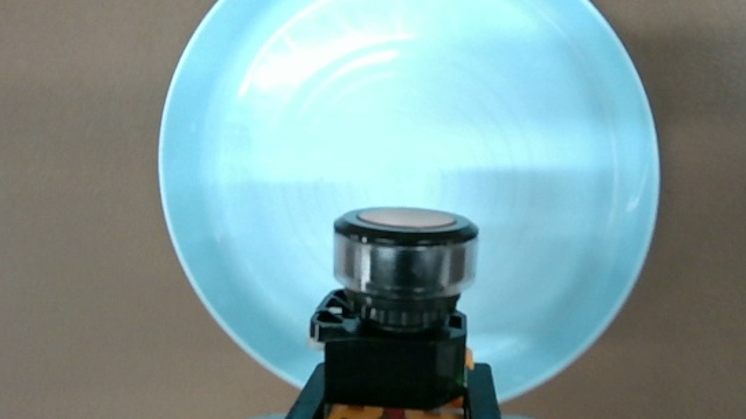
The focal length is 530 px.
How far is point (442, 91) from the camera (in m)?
0.197
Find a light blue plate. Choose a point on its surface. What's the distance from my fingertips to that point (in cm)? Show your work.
Where the fingertips would meet: at (400, 412), depth ≈ 16.4 cm
Light blue plate: at (394, 62), depth ≈ 19.6 cm
Forward = object depth - fingertip depth = 19.6 - 16.4 = 3.2 cm
Right of the fingertips ≈ -0.4 cm
Down from the fingertips ≈ -11.7 cm
Total distance = sqrt(forward^2 + right^2 + down^2) = sqrt(3.2^2 + (-0.4)^2 + (-11.7)^2) = 12.1 cm
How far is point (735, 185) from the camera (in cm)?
20.4
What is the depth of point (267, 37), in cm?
19.5
